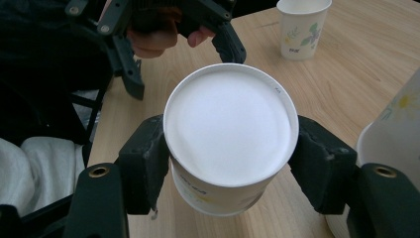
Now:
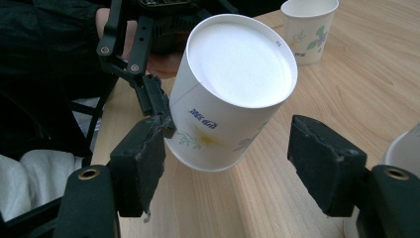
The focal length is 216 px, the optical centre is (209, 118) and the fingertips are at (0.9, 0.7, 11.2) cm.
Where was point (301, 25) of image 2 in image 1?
[295, 22]
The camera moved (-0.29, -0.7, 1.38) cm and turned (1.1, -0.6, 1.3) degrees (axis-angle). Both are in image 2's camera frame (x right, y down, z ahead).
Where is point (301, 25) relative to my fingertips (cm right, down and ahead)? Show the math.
In image 1: (295, 22)
Lens distortion: small
Corrected for the turn = (295, 22) rotated by (-1.1, 0.6, -1.3) degrees = (295, 25)
Disparity in x = 295 - 301 = -6 px, too small to triangulate
Depth by eye ≈ 28.5 cm
Right of the camera ≈ 12.3 cm
Down from the camera ≈ -12.4 cm
From the fingertips = (right, down, depth) - fingertips = (12.3, -12.4, 28.5) - (0.9, 0.7, 11.2) = (11.4, -13.1, 17.3) cm
Would the fingertips close on that exact spot? no
